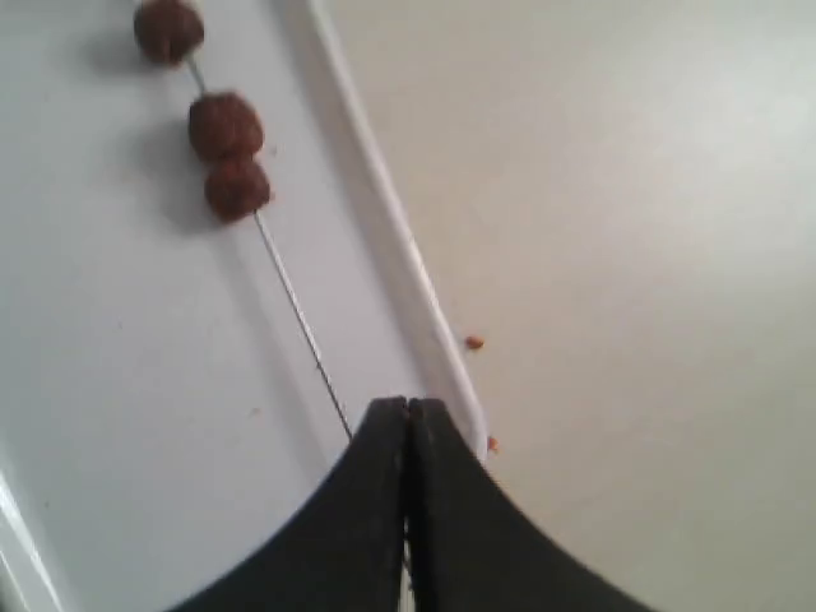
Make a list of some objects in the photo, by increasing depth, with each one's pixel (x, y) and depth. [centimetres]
- brown meatball: [221, 125], 25.6 cm
- brown meatball: [166, 31], 25.6 cm
- white tray: [166, 408], 25.6 cm
- brown meatball: [235, 188], 25.9 cm
- small brown crumb: [472, 342], 30.6 cm

